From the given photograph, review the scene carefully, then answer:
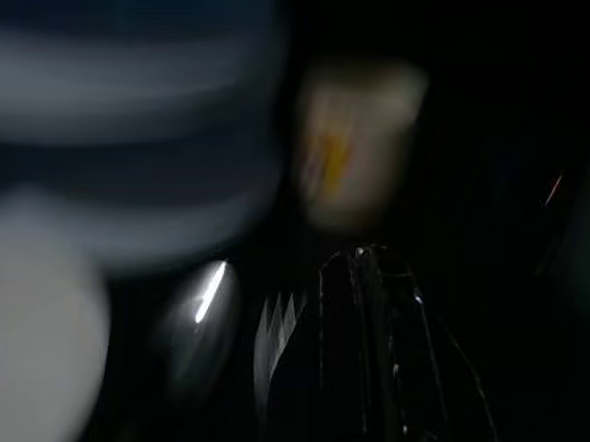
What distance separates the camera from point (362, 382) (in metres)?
0.074

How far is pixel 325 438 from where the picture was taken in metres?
0.070

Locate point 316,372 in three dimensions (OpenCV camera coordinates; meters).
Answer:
(0.003, 0.022, 0.078)

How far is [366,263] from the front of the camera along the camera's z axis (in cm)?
9.5

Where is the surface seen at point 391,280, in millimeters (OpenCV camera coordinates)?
(16, 10, 89)

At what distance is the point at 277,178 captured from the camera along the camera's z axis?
37.1 cm

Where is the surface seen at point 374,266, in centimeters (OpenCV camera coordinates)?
(1.4, 0.8, 9.3)

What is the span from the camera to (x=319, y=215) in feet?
1.216

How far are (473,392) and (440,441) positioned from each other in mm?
10

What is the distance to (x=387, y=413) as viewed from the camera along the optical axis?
0.069 m

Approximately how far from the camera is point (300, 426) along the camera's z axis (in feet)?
0.237

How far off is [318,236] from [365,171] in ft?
0.179

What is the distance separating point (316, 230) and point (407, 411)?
0.284 metres

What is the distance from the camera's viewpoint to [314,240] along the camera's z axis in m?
0.347

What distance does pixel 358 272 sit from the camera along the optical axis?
0.094 metres
